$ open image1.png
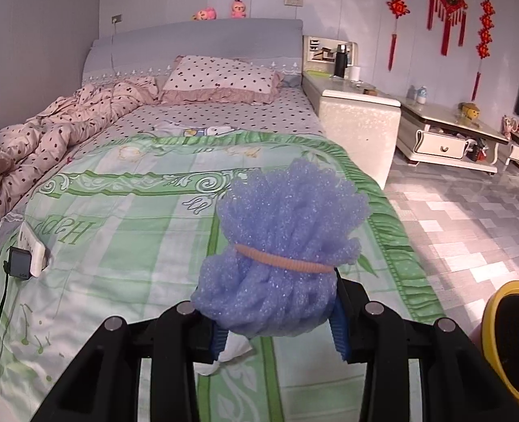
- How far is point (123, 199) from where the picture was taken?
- about 55.5 centimeters
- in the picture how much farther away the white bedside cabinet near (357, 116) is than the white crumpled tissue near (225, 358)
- about 85.9 centimeters
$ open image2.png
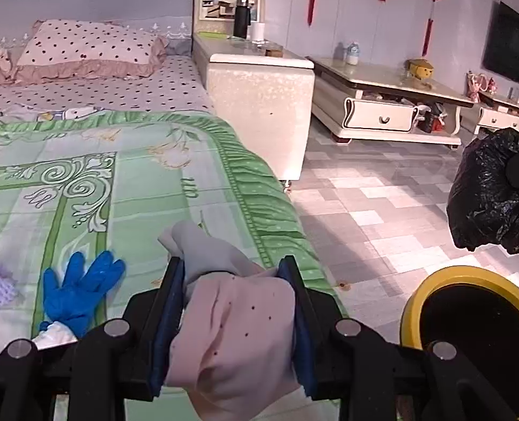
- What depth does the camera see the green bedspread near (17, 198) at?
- about 48.8 centimeters
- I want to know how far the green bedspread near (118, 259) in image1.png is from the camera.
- about 41.2 centimeters
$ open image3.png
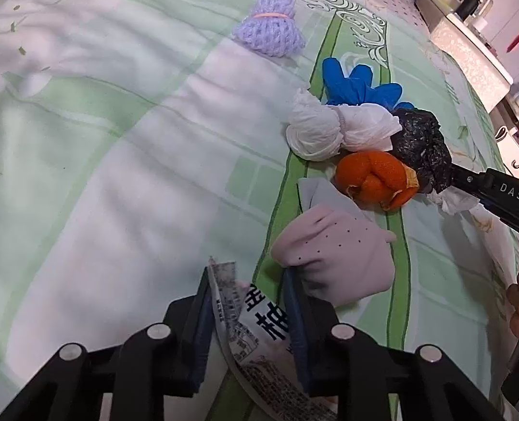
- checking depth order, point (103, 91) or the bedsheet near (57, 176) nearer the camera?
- the bedsheet near (57, 176)
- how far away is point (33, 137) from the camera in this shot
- about 12.5 centimeters
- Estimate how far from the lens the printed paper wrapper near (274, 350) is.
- about 11.1 centimeters
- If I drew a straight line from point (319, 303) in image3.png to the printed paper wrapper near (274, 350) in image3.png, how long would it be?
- about 3.1 centimeters
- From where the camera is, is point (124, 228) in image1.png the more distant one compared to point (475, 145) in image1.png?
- no
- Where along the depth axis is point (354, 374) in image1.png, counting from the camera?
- about 24.7 centimeters
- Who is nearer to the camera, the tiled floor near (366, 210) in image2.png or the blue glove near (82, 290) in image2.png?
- the blue glove
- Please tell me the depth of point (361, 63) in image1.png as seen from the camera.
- about 188.8 centimeters
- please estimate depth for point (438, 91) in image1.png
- about 193.0 centimeters
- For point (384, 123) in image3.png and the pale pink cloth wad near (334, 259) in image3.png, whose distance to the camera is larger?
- point (384, 123) in image3.png
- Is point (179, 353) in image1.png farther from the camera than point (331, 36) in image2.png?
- no
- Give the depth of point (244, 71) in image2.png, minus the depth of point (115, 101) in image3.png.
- 105.5 centimeters
